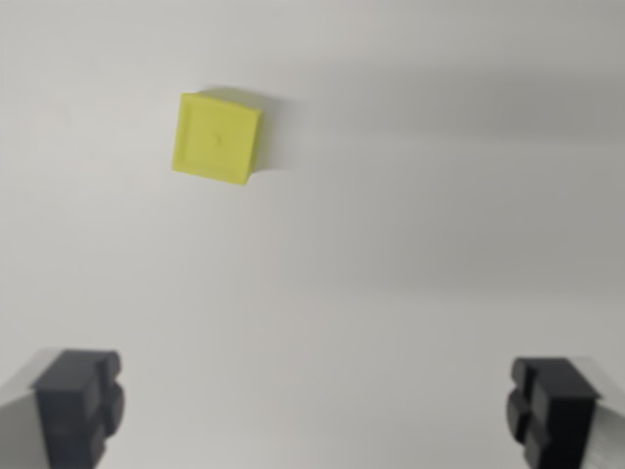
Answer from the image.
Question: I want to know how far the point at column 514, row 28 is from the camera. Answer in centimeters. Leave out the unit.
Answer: 38.9

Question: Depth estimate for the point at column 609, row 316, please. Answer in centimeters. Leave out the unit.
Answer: 46.1

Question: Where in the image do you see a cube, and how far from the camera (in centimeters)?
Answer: column 217, row 136, 35.3 cm

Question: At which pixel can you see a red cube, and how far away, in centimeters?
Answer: can't see any red cube

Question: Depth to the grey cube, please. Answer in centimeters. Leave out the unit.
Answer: can't see any grey cube

